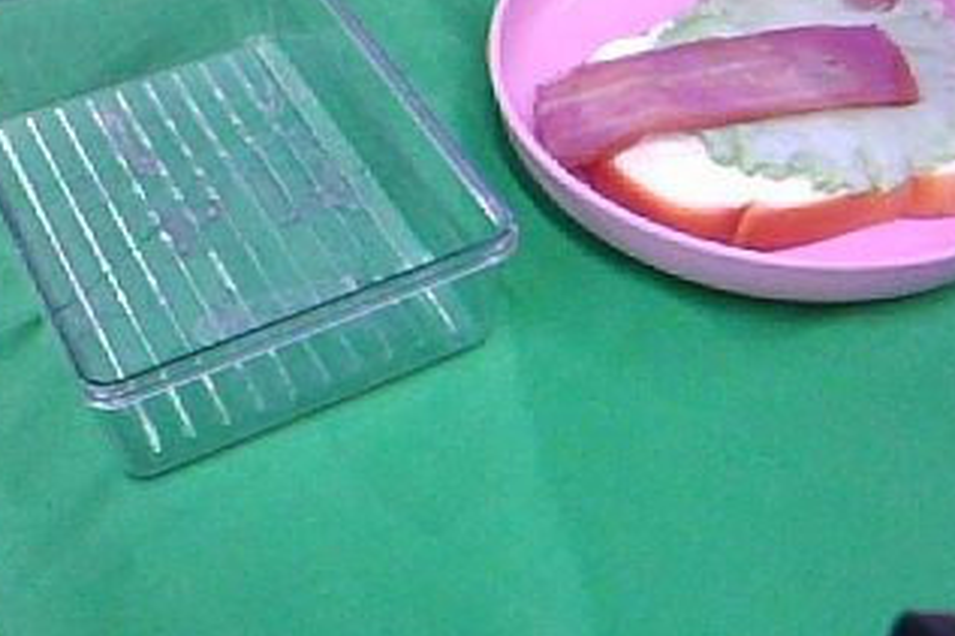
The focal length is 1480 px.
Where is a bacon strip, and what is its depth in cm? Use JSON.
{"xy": [601, 107], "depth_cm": 50.4}
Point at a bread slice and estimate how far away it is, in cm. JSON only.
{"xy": [667, 176], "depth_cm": 48.5}
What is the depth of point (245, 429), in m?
0.440
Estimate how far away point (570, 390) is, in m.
0.455
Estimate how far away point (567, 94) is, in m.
0.514
